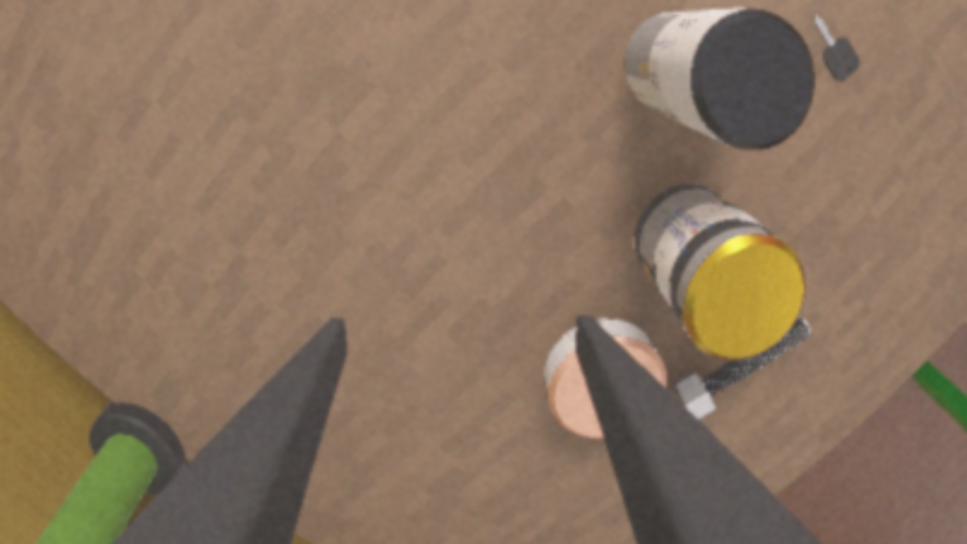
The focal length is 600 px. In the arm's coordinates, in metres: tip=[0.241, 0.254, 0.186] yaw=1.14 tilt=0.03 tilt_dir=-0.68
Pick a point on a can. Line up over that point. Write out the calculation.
Can: pixel (720, 270)
Where the gripper would land: (461, 162)
Gap right in the image ~ 0.131 m
Gap up in the image ~ -0.030 m
Image right, in the arm's axes = (cos(yaw), sin(yaw)) = (cos(1.14), sin(1.14)) = (0.418, 0.909)
Image up, in the arm's axes = (-sin(yaw), cos(yaw)) = (-0.909, 0.418)
Move = gap right * image right + gap up * image up = 0.131 * (0.418, 0.909) + (-0.030) * (-0.909, 0.418) = (0.082, 0.107) m
Goal = tip + move = (0.241, 0.254) + (0.082, 0.107) = (0.323, 0.361) m
Length of the move = sqrt(0.082**2 + 0.107**2) = 0.135 m
Already lined up (within 0.02 m)? 0.135 >= 0.02, so no
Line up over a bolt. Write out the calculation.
Bolt: pixel (732, 371)
Where the gripper would land: (461, 162)
Gap right in the image ~ 0.199 m
Gap up in the image ~ -0.148 m
Image right, in the arm's axes = (cos(yaw), sin(yaw)) = (cos(1.14), sin(1.14)) = (0.418, 0.909)
Image up, in the arm's axes = (-sin(yaw), cos(yaw)) = (-0.909, 0.418)
Move = gap right * image right + gap up * image up = 0.199 * (0.418, 0.909) + (-0.148) * (-0.909, 0.418) = (0.218, 0.119) m
Goal = tip + move = (0.241, 0.254) + (0.218, 0.119) = (0.459, 0.373) m
Length of the move = sqrt(0.218**2 + 0.119**2) = 0.248 m
Already lined up (within 0.02 m)? 0.248 >= 0.02, so no
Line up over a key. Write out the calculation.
Key: pixel (838, 54)
Where the gripper would land: (461, 162)
Gap right in the image ~ 0.259 m
Gap up in the image ~ 0.086 m
Image right, in the arm's axes = (cos(yaw), sin(yaw)) = (cos(1.14), sin(1.14)) = (0.418, 0.909)
Image up, in the arm's axes = (-sin(yaw), cos(yaw)) = (-0.909, 0.418)
Move = gap right * image right + gap up * image up = 0.259 * (0.418, 0.909) + 0.086 * (-0.909, 0.418) = (0.030, 0.271) m
Goal = tip + move = (0.241, 0.254) + (0.030, 0.271) = (0.271, 0.525) m
Length of the move = sqrt(0.030**2 + 0.271**2) = 0.273 m
Already lined up (within 0.02 m)? 0.273 >= 0.02, so no
